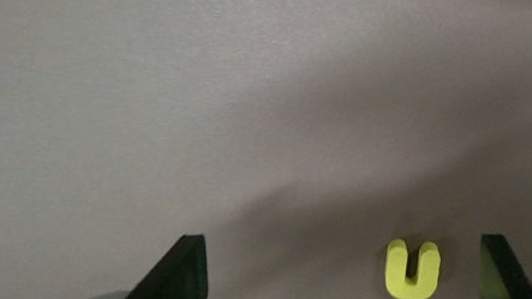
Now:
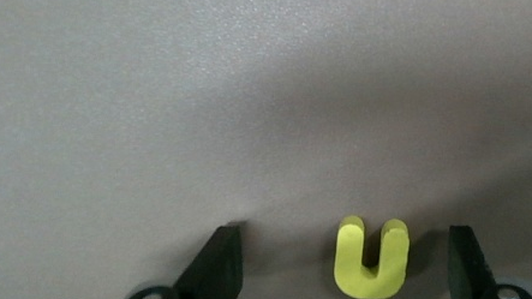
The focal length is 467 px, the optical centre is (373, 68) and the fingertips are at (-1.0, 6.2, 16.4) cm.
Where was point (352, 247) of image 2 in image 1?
[398, 263]
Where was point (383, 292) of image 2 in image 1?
[421, 295]
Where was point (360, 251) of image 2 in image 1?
[405, 266]
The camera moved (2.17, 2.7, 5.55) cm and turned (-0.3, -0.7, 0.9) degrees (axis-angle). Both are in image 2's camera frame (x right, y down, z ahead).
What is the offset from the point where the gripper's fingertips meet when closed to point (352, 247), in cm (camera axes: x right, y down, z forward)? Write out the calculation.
In image 1: (398, 263)
Lens distortion: small
With the camera's turn undone = (398, 263) rotated by (0.3, 0.7, -0.9) degrees = (407, 260)
Parallax in x = 407 - 352 = 55 px
Pixels from centre = 407 - 373 = 34 px
Depth = (focal length * move right - pixels from centre * move ahead) / parallax = (467 * 2.17 - 34 * 5.55) / 55 = (1013.39 - 188.7) / 55 = 824.69 / 55 = 15.0 cm
Right of the camera = (x - centre x) * depth / focal length = (352 - 373) * 15.0 / 467 = -0.7 cm
Down from the camera = (y - centre y) * depth / focal length = (247 - 68) * 15.0 / 467 = 5.7 cm
From the fingertips = (right, down, depth) - fingertips = (-0.7, 5.7, 15.0) - (-1.0, 6.2, 16.4) = (0.3, -0.5, -1.4) cm
Between the fingers? yes
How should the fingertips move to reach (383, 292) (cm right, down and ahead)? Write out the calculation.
In image 1: (421, 295)
Lens distortion: small
With the camera's turn undone = (421, 295) rotated by (0.3, 0.7, -0.9) degrees = (430, 291)
Parallax in x = 430 - 383 = 47 px
Pixels from centre = 430 - 373 = 57 px
Depth = (focal length * move right - pixels from centre * move ahead) / parallax = (467 * 2.17 - 57 * 5.55) / 47 = (1013.39 - 316.35) / 47 = 697.04 / 47 = 14.8 cm
Right of the camera = (x - centre x) * depth / focal length = (383 - 373) * 14.8 / 467 = 0.3 cm
Down from the camera = (y - centre y) * depth / focal length = (292 - 68) * 14.8 / 467 = 7.1 cm
From the fingertips = (right, down, depth) - fingertips = (0.3, 7.1, 14.8) - (-1.0, 6.2, 16.4) = (1.3, 0.9, -1.6) cm
Between the fingers? yes
